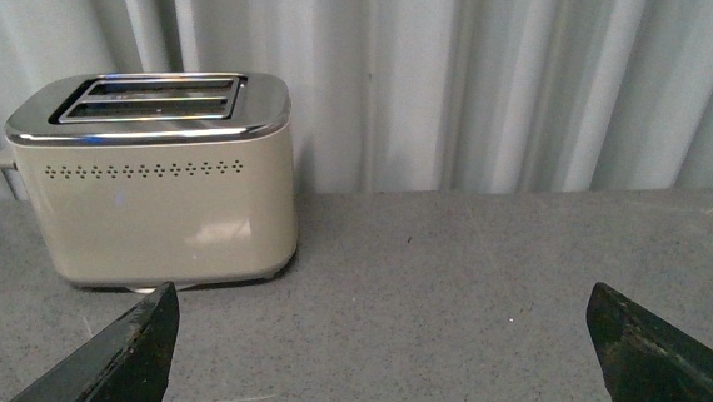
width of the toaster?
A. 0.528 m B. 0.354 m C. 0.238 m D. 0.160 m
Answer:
C
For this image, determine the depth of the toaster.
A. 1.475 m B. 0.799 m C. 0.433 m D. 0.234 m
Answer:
C
